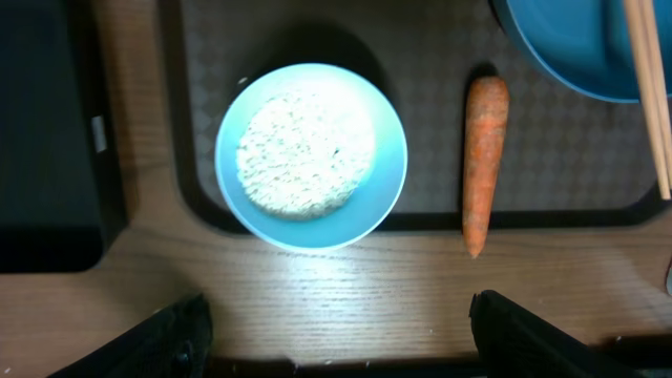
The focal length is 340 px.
Question: If we moved the black tray at pixel column 578, row 172 instead of the camera, which way sideways would it need to go to be horizontally centred in the photo?
Answer: left

Question: Give the sideways direction in the photo in which the carrot must be moved to align with the gripper.
Answer: left

Question: In this photo, with respect to the small light-blue bowl at pixel column 328, row 232, does the black tray at pixel column 578, row 172 appear left or right?
Answer: right

Question: The black tray at pixel column 578, row 172 doesn't move. Which direction in the frame, up or down, does the small light-blue bowl at pixel column 328, row 232 have to travel to reach it?
Answer: up

